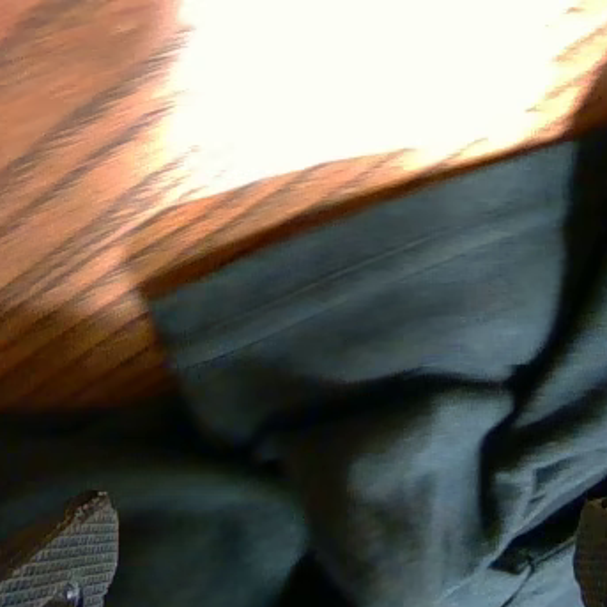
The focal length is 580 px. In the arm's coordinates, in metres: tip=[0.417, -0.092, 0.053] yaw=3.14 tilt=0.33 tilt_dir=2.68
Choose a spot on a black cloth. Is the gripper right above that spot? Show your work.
Black cloth: at (604, 321)
Going straight down, the gripper lands at: (283, 347)
Gap right in the picture ≈ 0.069 m
Gap up in the picture ≈ 0.009 m
Picture right, in the arm's axes = (cos(yaw), sin(yaw)) = (cos(3.14), sin(3.14)) = (-1.000, 0.002)
Picture up, in the arm's axes = (-sin(yaw), cos(yaw)) = (-0.002, -1.000)
Move = gap right × picture right + gap up × picture up = 0.069 × (-1.000, 0.002) + 0.009 × (-0.002, -1.000) = (-0.069, -0.009) m
Target = tip + move = (0.417, -0.092) + (-0.069, -0.009) = (0.348, -0.101) m
Distance to move = √((-0.069)² + (-0.009)²) = 0.070 m
Lined up (within 0.02 m)? 0.070 ≥ 0.02, so no
